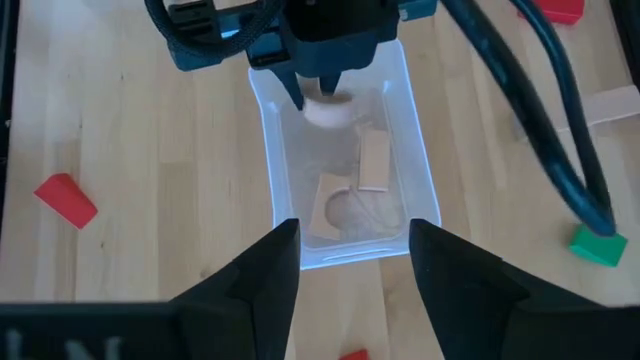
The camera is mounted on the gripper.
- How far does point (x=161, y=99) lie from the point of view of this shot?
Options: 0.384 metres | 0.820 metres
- 0.384 metres
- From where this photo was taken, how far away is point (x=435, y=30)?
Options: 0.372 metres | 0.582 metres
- 0.372 metres
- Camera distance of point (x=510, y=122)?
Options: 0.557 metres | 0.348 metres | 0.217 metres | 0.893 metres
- 0.348 metres
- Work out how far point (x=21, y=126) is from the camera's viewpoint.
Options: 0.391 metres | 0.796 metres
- 0.391 metres
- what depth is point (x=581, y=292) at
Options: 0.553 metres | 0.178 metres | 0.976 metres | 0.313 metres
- 0.313 metres
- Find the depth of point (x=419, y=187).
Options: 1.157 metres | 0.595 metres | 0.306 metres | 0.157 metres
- 0.306 metres
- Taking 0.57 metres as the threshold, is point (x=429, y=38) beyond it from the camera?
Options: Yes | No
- No
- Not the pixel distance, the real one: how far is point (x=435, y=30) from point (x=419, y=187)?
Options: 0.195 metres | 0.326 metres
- 0.195 metres
